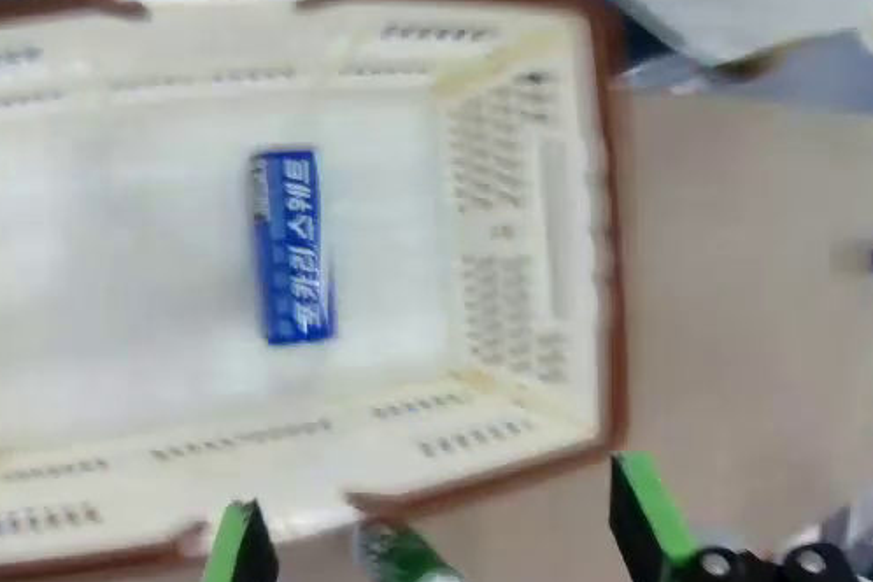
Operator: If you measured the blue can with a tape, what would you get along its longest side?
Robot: 13.1 cm.
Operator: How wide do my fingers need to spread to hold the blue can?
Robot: 4.7 cm.
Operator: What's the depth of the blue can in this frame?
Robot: 42.1 cm.
